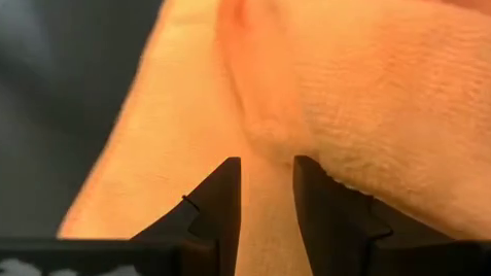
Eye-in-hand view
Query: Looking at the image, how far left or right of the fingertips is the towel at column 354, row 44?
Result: Right: 2.6cm.
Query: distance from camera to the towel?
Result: About 10.0cm.
